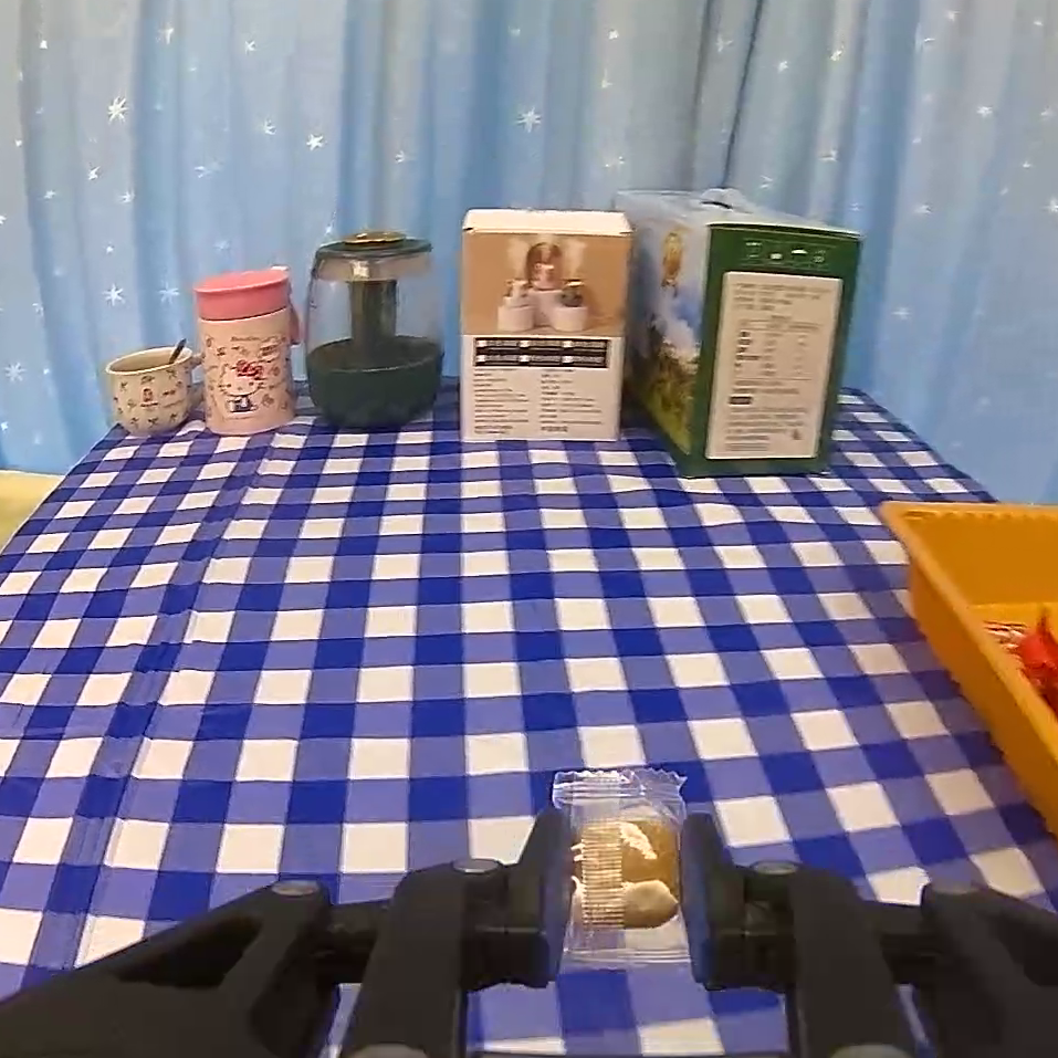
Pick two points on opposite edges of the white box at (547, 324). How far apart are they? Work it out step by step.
Physical size ≈ 13.1 cm
Edge pixels: (461, 323), (625, 325)
Apparent size = √((625 − 461)² + (325 − 323)²) = 164 px
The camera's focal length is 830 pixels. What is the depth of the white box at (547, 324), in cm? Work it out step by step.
Distance from the camera = focal length × physical size / apparent size = 830 × 13.1 / 164 = 66.3 cm
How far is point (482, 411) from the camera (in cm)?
66.2
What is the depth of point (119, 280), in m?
0.88
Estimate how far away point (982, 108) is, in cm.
72.0
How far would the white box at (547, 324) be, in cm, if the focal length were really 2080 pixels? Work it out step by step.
Distance from the camera = focal length × physical size / apparent size = 2080 × 13.1 / 164 = 166.1 cm
